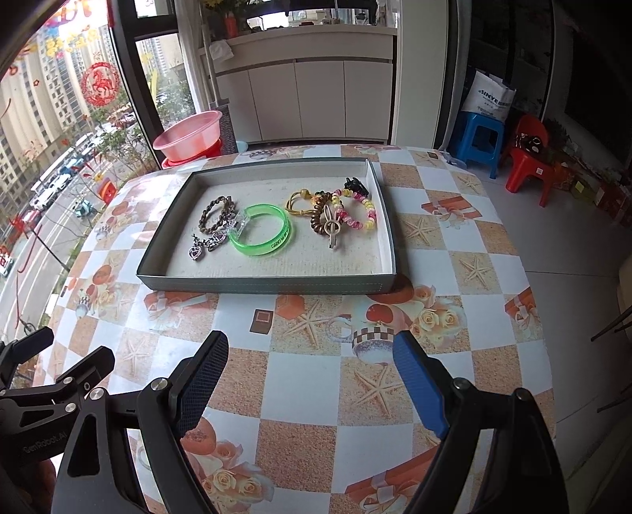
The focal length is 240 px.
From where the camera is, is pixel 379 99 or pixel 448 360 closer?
pixel 448 360

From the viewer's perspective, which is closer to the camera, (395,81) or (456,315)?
(456,315)

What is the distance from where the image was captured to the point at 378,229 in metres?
0.281

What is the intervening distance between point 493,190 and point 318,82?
4.235 ft

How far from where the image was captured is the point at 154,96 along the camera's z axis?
0.886 metres

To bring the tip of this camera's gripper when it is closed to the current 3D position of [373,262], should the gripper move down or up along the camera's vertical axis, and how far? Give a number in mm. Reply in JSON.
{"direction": "up", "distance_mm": 44}

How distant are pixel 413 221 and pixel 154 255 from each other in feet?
1.121

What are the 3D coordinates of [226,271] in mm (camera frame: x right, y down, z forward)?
(-96, 2, 267)

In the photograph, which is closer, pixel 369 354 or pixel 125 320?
pixel 369 354

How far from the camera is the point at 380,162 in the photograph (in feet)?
1.223

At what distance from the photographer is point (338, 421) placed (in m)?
0.173

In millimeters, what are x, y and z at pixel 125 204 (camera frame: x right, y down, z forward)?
(-386, -137, 389)

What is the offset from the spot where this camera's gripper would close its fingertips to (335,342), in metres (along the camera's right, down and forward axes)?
(0.023, 0.030, 0.086)

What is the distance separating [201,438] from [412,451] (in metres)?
0.186

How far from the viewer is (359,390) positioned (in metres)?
0.187

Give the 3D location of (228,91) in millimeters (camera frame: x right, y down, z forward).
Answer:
(-519, -1139, 1176)

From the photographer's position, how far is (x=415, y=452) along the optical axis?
0.147 meters

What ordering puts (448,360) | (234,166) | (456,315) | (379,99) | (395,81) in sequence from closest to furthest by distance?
1. (448,360)
2. (456,315)
3. (234,166)
4. (395,81)
5. (379,99)

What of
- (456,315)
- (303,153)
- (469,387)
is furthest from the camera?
(303,153)

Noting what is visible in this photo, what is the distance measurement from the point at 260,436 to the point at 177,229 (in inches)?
11.53

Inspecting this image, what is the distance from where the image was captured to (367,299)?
237 mm

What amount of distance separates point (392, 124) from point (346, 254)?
1.466 metres

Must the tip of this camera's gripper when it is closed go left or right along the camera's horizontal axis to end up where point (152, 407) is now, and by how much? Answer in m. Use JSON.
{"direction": "left", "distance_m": 0.051}

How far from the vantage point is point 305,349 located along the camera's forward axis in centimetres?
21.4

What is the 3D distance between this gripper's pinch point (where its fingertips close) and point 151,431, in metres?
0.095

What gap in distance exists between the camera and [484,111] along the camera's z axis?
3.104 ft

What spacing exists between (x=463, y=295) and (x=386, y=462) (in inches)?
7.30
